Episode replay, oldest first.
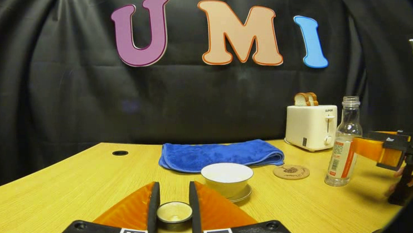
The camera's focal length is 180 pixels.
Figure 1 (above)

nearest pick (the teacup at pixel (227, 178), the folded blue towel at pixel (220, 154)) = the teacup
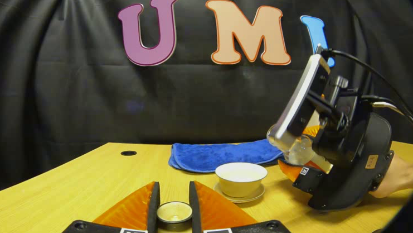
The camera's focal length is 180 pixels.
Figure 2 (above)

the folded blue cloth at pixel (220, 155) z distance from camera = 44.0 cm
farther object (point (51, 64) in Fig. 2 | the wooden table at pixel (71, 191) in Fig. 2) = point (51, 64) in Fig. 2
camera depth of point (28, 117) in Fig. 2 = 38.6 cm
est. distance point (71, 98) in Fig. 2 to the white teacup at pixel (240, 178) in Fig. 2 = 65.0 cm
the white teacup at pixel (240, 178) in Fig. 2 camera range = 25.3 cm
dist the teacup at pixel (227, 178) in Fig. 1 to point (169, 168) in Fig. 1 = 18.6 cm
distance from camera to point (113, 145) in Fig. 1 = 60.4 cm
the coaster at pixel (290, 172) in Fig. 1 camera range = 36.1 cm
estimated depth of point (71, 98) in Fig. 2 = 53.0 cm
